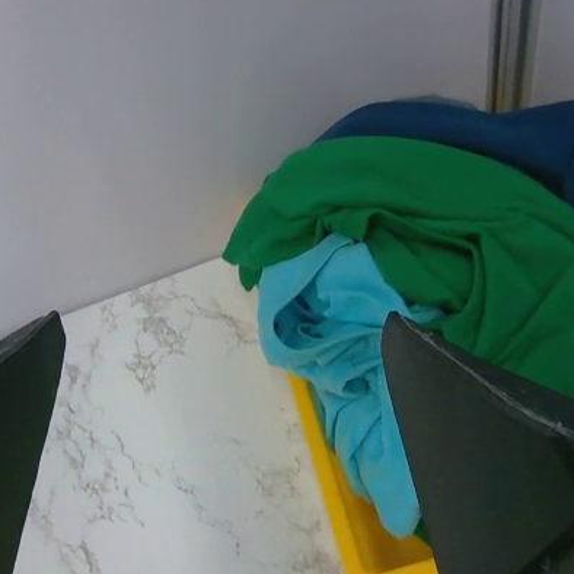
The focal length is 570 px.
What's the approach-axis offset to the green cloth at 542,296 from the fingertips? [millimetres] Something like 102 millimetres.
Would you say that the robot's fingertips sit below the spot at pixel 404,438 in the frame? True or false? False.
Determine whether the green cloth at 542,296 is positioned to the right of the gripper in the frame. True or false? True.
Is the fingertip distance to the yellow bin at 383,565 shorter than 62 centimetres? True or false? True.
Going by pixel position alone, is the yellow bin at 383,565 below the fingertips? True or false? True.
